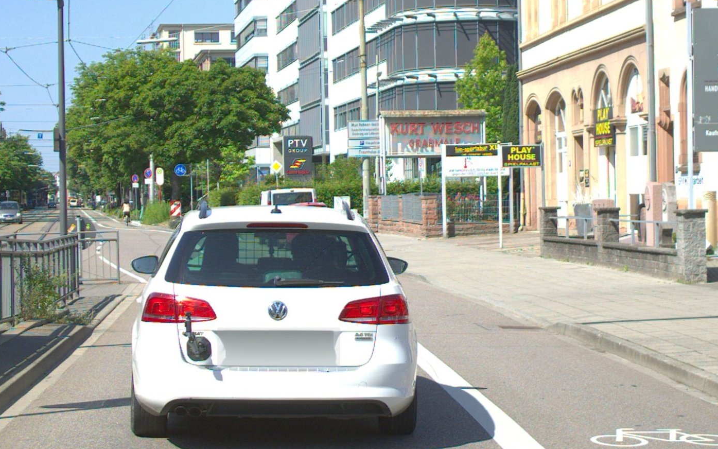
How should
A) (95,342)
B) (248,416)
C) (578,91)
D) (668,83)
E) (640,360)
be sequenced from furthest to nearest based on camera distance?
1. (578,91)
2. (668,83)
3. (95,342)
4. (640,360)
5. (248,416)

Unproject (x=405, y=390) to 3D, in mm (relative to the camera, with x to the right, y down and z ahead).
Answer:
(254, 902, 9651)

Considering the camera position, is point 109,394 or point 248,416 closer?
point 248,416

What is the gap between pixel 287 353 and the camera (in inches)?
377

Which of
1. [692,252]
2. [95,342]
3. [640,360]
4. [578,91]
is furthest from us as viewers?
[578,91]

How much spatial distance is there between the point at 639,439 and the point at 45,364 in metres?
5.54

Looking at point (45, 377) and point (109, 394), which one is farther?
point (45, 377)

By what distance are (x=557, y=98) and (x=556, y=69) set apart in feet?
2.67

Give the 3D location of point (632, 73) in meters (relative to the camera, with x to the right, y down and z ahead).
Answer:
(6.64, -3.64, 42.98)

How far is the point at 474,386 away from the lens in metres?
13.7

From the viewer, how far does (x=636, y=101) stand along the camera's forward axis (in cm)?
4272

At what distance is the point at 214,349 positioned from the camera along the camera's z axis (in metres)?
9.59

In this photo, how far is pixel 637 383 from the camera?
14.1m

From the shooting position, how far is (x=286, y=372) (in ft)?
31.5

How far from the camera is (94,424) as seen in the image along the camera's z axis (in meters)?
11.4

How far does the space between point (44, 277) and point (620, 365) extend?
732cm

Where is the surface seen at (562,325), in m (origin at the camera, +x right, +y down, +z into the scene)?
(2.36, 1.15, 20.47)

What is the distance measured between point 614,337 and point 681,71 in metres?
21.8

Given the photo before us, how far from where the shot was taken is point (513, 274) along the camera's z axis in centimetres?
3102

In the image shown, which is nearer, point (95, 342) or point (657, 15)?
point (95, 342)

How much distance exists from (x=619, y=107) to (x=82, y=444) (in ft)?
115

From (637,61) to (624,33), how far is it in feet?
2.82

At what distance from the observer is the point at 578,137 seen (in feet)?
166
